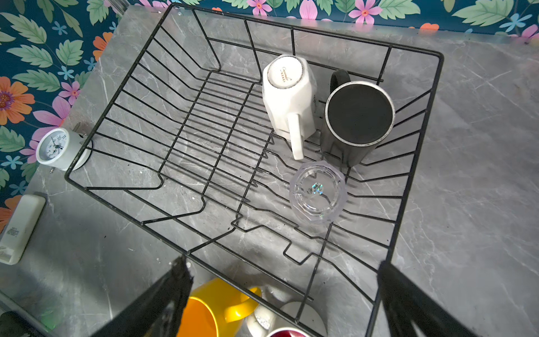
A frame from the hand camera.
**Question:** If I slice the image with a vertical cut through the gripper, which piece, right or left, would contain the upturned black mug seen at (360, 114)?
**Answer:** right

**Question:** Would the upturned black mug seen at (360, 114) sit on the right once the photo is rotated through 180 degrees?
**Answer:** no

